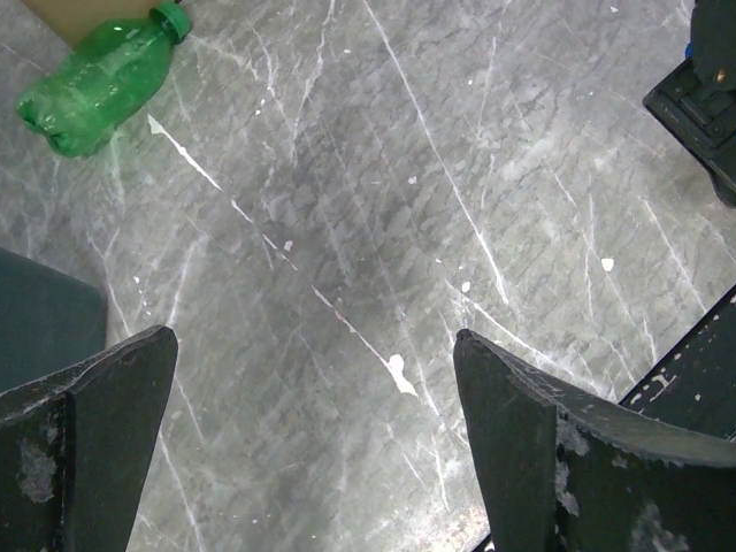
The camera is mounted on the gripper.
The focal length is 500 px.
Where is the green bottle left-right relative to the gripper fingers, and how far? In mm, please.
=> 194 millimeters left, approximately.
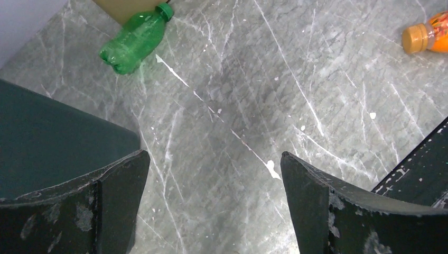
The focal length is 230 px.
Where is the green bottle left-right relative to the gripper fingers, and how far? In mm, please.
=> 168 millimeters left, approximately.
